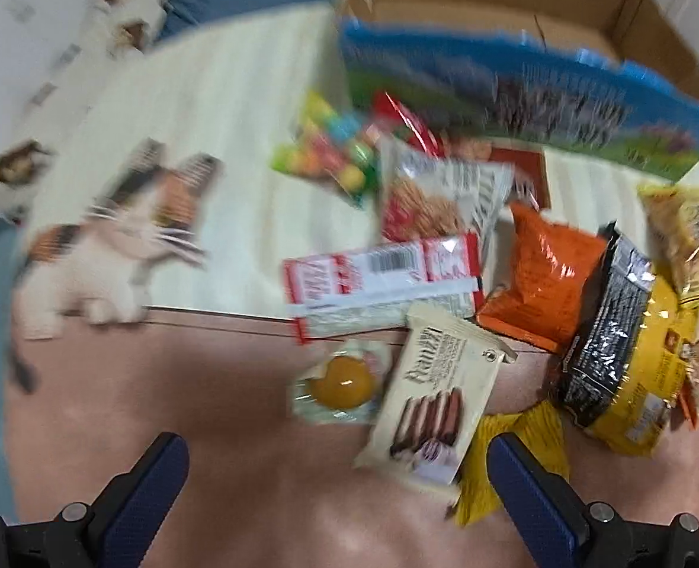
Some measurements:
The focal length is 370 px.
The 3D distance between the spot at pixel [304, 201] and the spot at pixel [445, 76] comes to 13.5 cm.
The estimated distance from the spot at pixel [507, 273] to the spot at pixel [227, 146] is 22.1 cm.
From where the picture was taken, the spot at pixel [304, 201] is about 24.7 cm away.
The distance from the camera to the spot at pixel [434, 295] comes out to 22.3 cm.
